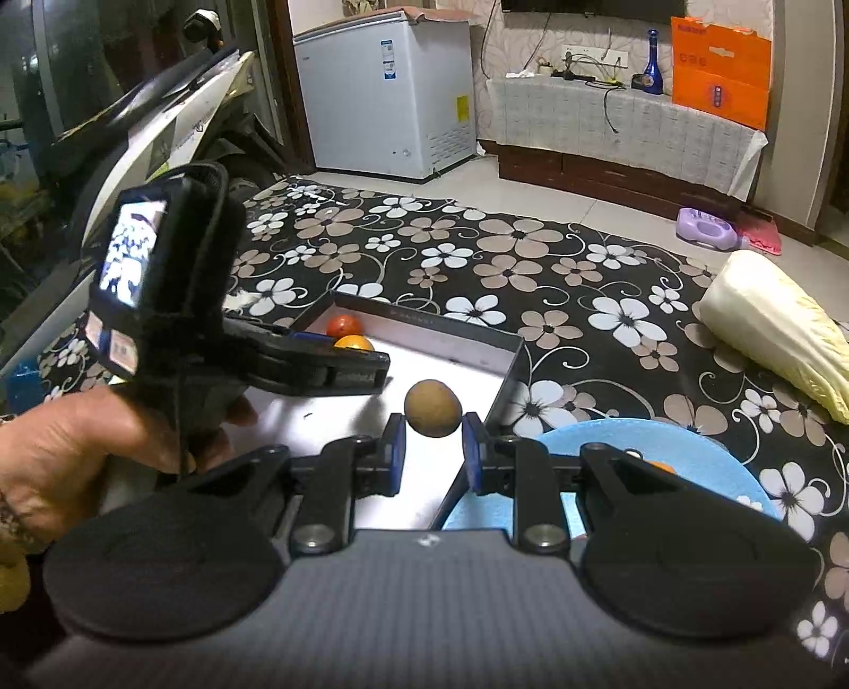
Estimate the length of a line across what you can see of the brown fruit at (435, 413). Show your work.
Actual span ≈ 2.3 cm
Edge pixels: (413, 385), (451, 434)
Span in the image = sqrt((451 - 413)^2 + (434 - 385)^2) = 62 px
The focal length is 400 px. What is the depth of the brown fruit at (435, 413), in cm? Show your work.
Depth = focal length * actual span / span in the image = 400 * 2.3 / 62 = 14.8 cm
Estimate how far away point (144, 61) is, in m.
1.622
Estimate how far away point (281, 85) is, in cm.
189.2
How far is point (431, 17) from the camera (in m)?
1.362
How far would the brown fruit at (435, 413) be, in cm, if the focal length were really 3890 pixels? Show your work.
Depth = focal length * actual span / span in the image = 3890 * 2.3 / 62 = 144.3 cm
